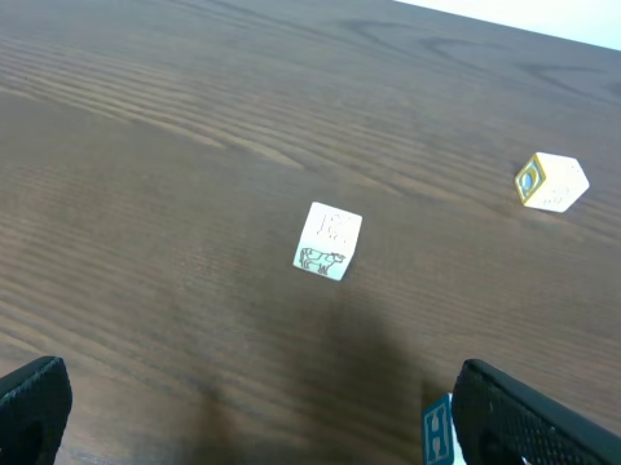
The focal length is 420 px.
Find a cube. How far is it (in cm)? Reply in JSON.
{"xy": [553, 182], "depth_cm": 28.8}
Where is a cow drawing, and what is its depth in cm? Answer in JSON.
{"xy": [313, 257], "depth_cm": 24.0}
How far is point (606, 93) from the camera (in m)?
0.427
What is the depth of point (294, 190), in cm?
29.3
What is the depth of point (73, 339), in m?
0.211
